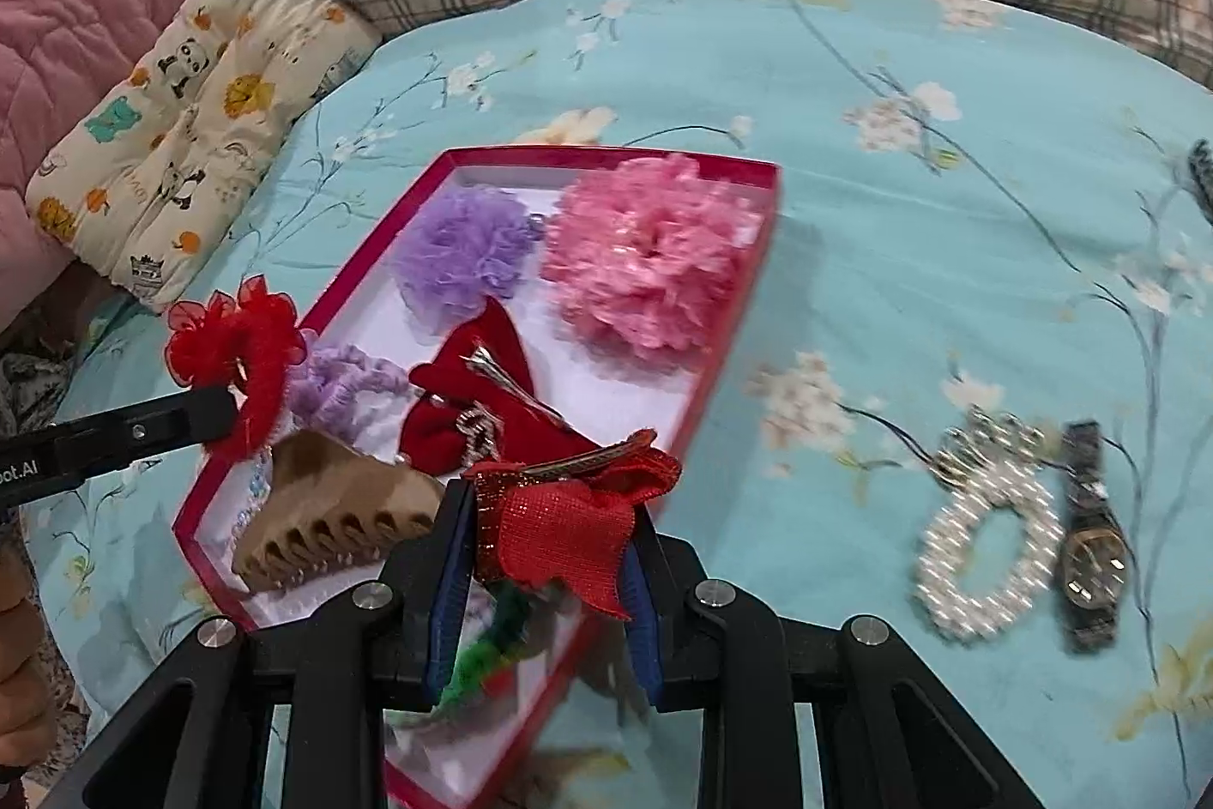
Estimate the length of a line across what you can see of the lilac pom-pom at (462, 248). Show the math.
Physical size ~ 7.7 cm
Edges: (396, 287), (528, 211)
Size in the image = sqrt((528 - 396)**2 + (287 - 211)**2) = 152 px
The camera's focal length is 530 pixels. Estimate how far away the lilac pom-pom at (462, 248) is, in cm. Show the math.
Depth = focal length * physical size / size in the image = 530 * 7.7 / 152 = 26.8 cm
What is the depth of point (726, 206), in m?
0.196
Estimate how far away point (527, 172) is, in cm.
29.9
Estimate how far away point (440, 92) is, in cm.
39.9
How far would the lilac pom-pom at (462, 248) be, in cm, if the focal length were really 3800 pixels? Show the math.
Depth = focal length * physical size / size in the image = 3800 * 7.7 / 152 = 192.5 cm
